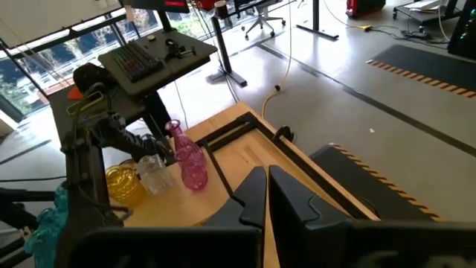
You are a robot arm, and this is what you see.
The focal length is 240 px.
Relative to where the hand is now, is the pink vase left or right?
Left, judging by the image.

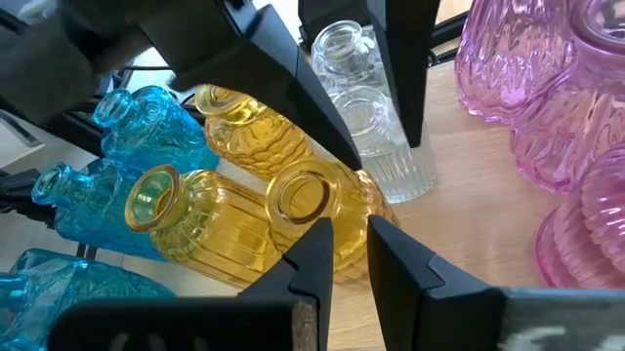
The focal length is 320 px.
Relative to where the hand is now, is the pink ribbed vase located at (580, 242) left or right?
Right, judging by the image.

